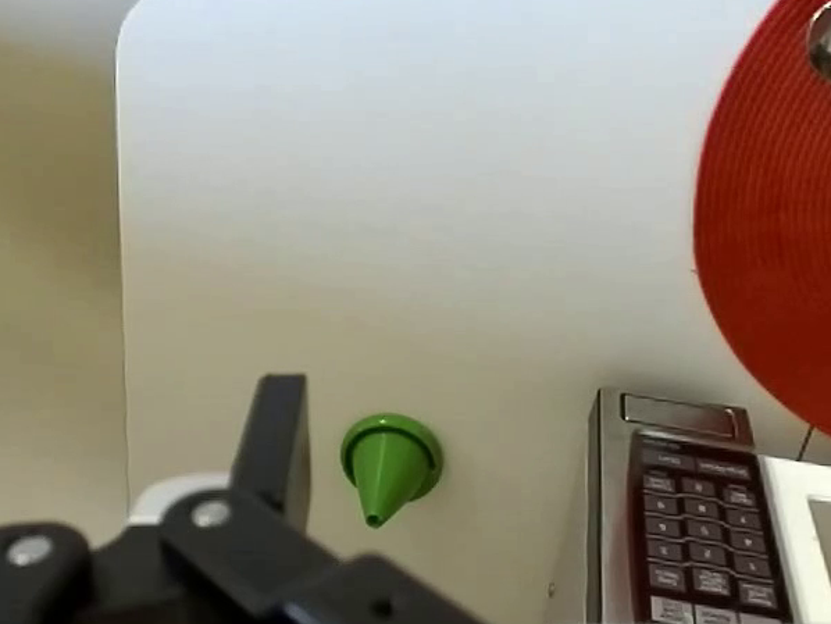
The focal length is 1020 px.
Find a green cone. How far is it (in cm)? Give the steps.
Pixel: (391, 455)
Edge pixels: (350, 481), (437, 444)
Size in pixels = sqrt((437 - 350)^2 + (481 - 444)^2) = 95 px
Actual size ≈ 6.3 cm
Distance from the camera = focal length * actual size / size in pixels = 1020 * 6.3 / 95 = 67.6 cm
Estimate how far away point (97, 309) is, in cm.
95.2
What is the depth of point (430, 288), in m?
0.635
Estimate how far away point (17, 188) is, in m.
0.943
